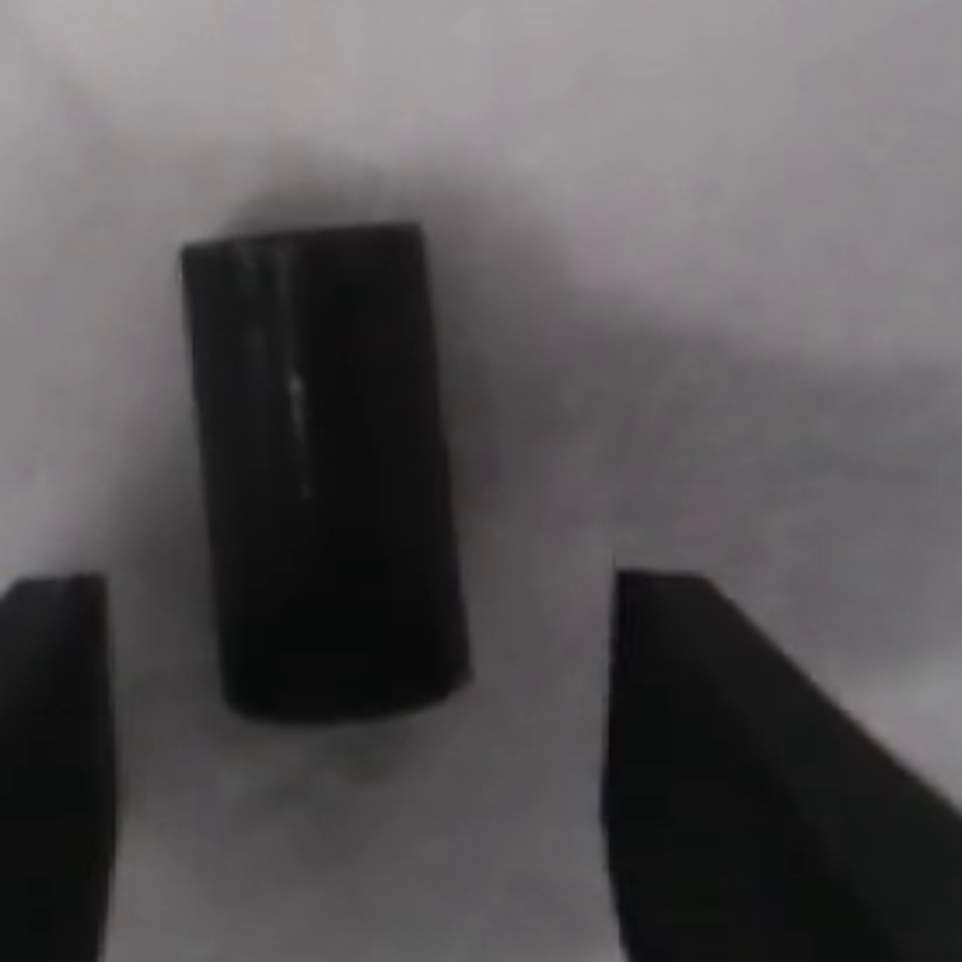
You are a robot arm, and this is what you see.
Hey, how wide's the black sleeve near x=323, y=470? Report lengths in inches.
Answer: 0.7 inches
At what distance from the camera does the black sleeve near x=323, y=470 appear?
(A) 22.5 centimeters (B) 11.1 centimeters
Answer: B
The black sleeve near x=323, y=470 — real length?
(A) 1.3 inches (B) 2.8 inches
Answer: A
